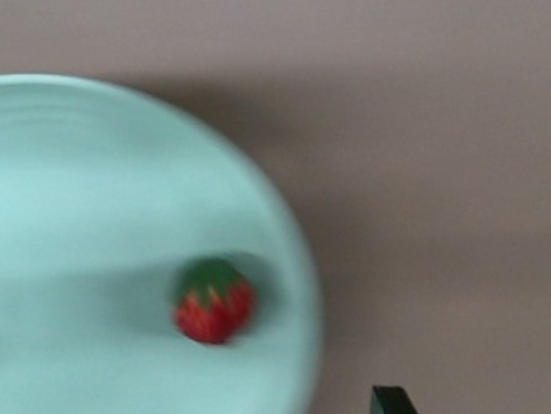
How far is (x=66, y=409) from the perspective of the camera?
278 mm

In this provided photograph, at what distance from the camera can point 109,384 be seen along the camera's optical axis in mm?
277

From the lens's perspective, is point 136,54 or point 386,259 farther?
point 386,259

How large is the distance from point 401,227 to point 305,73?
7.6cm

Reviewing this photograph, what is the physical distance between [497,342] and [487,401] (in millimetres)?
29

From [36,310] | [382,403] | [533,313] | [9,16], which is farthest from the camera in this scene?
[533,313]

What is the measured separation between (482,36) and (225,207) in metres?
0.12

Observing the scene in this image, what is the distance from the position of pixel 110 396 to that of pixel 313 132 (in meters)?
0.14

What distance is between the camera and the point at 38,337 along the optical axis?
26.7 centimetres

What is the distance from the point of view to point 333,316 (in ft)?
0.93

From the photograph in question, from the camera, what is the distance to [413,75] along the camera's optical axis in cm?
25.6

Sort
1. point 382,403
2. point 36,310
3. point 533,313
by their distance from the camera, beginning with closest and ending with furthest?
point 382,403, point 36,310, point 533,313

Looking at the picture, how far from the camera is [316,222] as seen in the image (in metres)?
0.27

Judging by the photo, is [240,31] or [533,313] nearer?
[240,31]

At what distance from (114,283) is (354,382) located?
4.46 inches

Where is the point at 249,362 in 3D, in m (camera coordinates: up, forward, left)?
(-0.063, 0.273, 0.011)

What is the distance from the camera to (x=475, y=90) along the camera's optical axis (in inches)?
10.27

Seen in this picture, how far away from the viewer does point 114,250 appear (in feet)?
0.85

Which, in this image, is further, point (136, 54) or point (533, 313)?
point (533, 313)

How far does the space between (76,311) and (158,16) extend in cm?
12.3

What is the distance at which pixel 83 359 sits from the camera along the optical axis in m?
0.27

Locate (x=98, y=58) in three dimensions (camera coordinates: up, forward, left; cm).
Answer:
(5.6, 23.9, 6.7)

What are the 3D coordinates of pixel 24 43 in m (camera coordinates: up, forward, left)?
(0.061, 0.234, 0.094)
